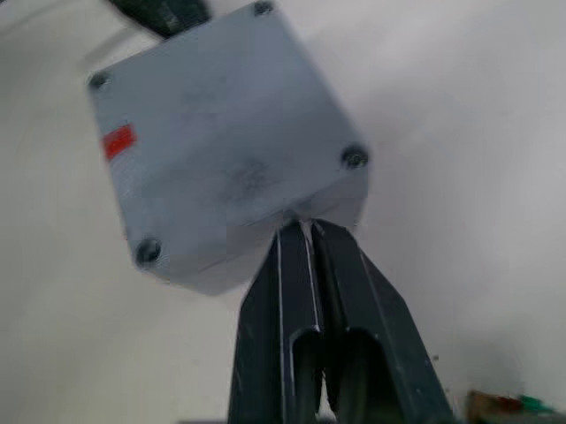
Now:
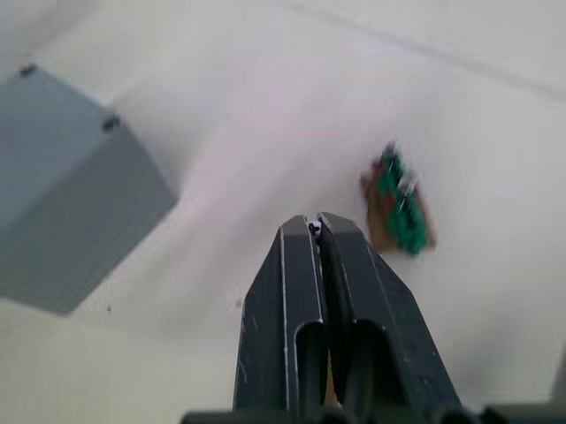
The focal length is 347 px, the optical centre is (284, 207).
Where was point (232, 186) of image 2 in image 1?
[441, 207]
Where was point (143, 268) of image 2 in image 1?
hidden
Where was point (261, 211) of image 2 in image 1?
[476, 250]
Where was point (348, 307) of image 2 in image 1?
on the gripper
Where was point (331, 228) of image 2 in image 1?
on the gripper
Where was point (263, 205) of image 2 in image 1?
[479, 243]
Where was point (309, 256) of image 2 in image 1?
on the gripper
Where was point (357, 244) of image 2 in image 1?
on the gripper
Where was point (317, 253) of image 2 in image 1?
on the gripper
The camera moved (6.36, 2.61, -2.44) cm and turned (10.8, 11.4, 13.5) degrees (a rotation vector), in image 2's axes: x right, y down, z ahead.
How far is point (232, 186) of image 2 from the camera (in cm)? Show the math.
In image 1: (441, 207)
Lens distortion: small
Without the rotation = (441, 207) rotated by (-10.8, -11.4, -13.5) degrees = (369, 244)
Disparity in x = 369 - 232 = 137 px
Pixels from centre = 369 - 284 = 85 px
Depth = (focal length * move right - pixels from centre * move ahead) / disparity = (347 * 6.36 - 85 * (-2.44)) / 137 = (2206.92 - (-207.4)) / 137 = 2414.32 / 137 = 17.6 cm
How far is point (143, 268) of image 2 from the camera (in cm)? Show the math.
In image 1: hidden, so can't triangulate
Estimated depth ~ 15.8 cm
